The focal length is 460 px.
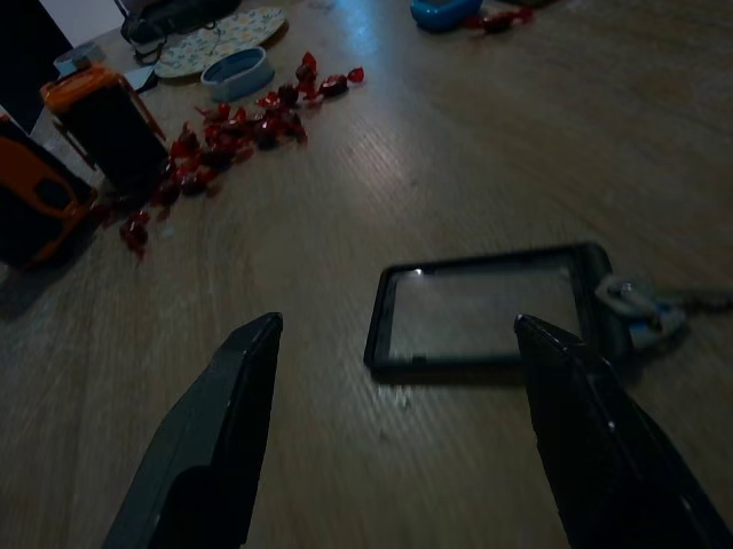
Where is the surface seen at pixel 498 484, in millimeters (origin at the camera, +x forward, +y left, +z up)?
(162, -47, -73)

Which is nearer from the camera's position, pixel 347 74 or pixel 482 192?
pixel 482 192

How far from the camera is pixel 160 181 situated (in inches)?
15.49

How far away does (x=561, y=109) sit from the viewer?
304 millimetres

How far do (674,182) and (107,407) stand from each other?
0.318 m

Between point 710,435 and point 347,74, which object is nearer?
point 710,435

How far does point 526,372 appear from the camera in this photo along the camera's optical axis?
104 millimetres

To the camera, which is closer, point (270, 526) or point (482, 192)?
point (270, 526)

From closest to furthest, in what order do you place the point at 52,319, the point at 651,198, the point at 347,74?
the point at 651,198 → the point at 52,319 → the point at 347,74

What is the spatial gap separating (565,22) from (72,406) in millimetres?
455

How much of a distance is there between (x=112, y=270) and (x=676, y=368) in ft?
1.122

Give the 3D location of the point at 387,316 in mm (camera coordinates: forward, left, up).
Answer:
(229, -11, -19)

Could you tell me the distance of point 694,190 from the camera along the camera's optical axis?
0.732ft

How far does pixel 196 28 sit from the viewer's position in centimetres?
71.2

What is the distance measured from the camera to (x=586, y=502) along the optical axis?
75mm

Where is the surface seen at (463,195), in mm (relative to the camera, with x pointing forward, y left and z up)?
(275, -58, 49)

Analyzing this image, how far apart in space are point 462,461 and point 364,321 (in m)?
0.085

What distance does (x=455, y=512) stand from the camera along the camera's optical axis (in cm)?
16.0

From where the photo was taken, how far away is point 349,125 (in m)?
0.373

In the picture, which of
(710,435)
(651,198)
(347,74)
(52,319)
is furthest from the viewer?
(347,74)

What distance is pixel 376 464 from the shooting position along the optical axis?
0.594ft

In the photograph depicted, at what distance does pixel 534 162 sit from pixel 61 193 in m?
0.346

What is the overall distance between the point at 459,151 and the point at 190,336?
0.672 ft
